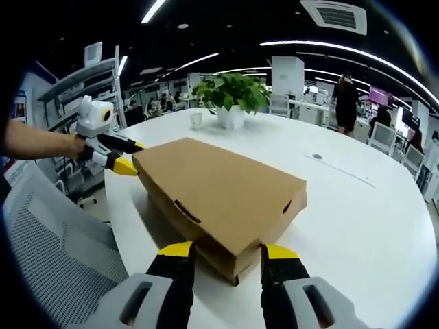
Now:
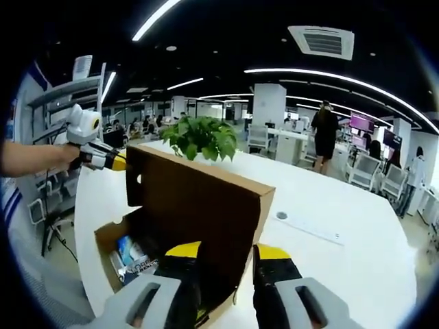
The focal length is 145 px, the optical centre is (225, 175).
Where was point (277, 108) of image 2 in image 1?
[296, 81]
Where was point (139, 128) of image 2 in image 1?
[157, 107]
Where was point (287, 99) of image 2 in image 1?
[306, 72]
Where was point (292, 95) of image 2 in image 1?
[310, 68]
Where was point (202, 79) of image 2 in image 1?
[217, 54]
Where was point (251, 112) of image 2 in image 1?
[270, 84]
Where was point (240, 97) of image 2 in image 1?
[257, 71]
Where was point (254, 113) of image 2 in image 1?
[273, 85]
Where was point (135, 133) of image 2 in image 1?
[153, 112]
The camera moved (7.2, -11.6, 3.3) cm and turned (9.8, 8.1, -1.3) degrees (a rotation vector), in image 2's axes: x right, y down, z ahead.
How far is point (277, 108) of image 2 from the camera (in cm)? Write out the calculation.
Same point in image 1: (296, 81)
Lens distortion: too large to triangulate
Estimated depth ≈ 496.3 cm
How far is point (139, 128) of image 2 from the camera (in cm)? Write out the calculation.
Same point in image 1: (157, 107)
Lens distortion: too large to triangulate
Estimated depth ≈ 518.4 cm
